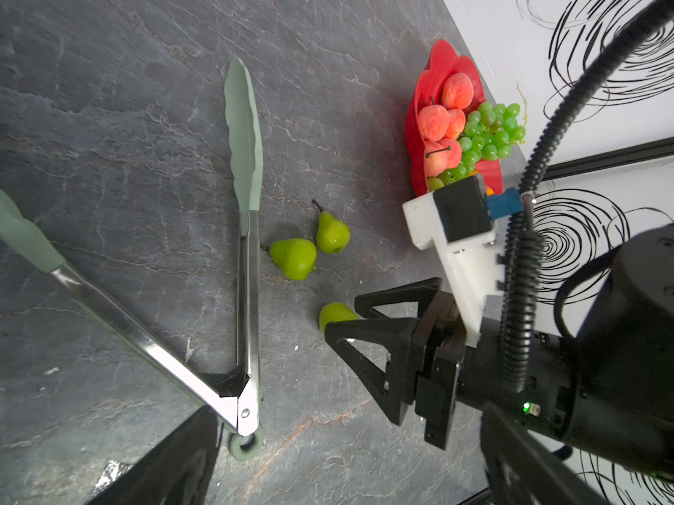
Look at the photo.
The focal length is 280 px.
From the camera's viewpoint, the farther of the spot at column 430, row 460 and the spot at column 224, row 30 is the spot at column 430, row 460.
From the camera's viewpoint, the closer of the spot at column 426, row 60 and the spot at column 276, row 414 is the spot at column 276, row 414.
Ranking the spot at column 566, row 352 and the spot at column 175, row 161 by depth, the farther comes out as the spot at column 175, row 161.
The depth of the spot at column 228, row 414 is eighteen centimetres.
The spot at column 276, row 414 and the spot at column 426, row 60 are forty-six centimetres apart.
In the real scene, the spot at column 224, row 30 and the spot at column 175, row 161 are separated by ten centimetres, point to point.
